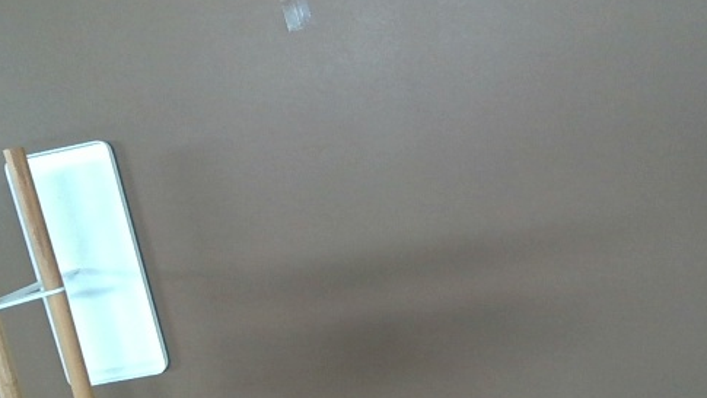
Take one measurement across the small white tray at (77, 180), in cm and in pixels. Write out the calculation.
Physical size ~ 24.3 cm
Opposite edges: (67, 147), (132, 377)
Size in the image = sqrt((132 - 67)**2 + (377 - 147)**2) = 239 px
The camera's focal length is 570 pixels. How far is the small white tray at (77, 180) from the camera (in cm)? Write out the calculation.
Depth = focal length * physical size / size in the image = 570 * 24.3 / 239 = 58.0 cm
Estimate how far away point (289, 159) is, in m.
0.550
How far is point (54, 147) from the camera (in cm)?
55.6
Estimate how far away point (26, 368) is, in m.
0.589
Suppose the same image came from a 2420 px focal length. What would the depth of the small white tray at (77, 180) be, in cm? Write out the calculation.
Depth = focal length * physical size / size in the image = 2420 * 24.3 / 239 = 246.1 cm
